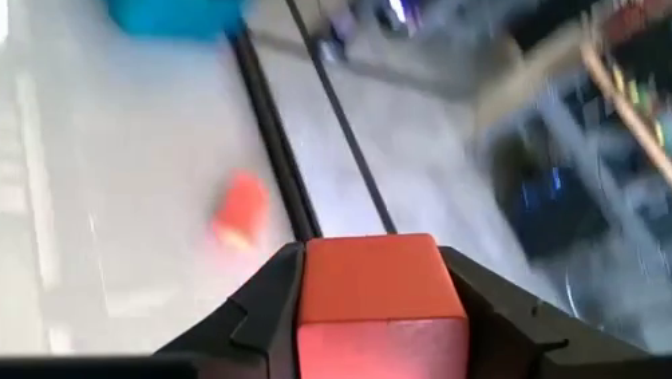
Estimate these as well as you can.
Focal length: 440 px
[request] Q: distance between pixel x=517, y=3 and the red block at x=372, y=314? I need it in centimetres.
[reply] Between pixel x=517, y=3 and the red block at x=372, y=314, the distance is 347.0 centimetres.
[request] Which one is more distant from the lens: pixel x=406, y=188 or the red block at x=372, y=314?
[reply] Seen from the camera, of pixel x=406, y=188 and the red block at x=372, y=314 the further one is pixel x=406, y=188.
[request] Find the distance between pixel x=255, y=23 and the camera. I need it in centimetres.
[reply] Along the camera's viewing axis, pixel x=255, y=23 is 202.3 centimetres out.
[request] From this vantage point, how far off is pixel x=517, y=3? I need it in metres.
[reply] The camera sees pixel x=517, y=3 at a depth of 3.046 metres.
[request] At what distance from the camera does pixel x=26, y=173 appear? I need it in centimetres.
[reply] From the lens, pixel x=26, y=173 is about 27.9 centimetres away.
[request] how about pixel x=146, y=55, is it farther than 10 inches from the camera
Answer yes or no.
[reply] Yes
